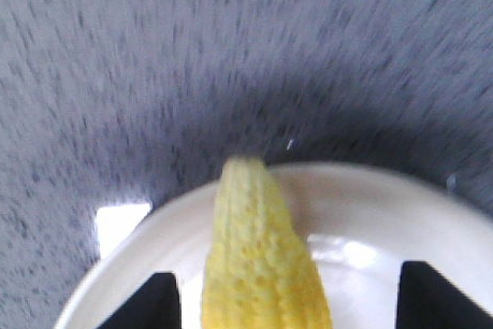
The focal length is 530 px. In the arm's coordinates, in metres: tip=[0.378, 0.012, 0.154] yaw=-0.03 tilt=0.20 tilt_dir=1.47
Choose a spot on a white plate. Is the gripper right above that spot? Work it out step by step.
White plate: pixel (366, 219)
Spot straight below the gripper: (281, 245)
Error right in the image ~ 0.032 m
Error up in the image ~ -0.002 m
Image right, in the arm's axes = (cos(yaw), sin(yaw)) = (cos(-0.03), sin(-0.03)) = (1.000, -0.030)
Image up, in the arm's axes = (-sin(yaw), cos(yaw)) = (0.030, 1.000)
Move = error right * image right + error up * image up = 0.032 * (1.000, -0.030) + (-0.002) * (0.030, 1.000) = (0.032, -0.003) m
Goal = tip + move = (0.378, 0.012) + (0.032, -0.003) = (0.410, 0.009) m
Distance to move = sqrt(0.032**2 + (-0.003)**2) = 0.032 m
Lined up (within 0.02 m)? 0.032 >= 0.02, so no
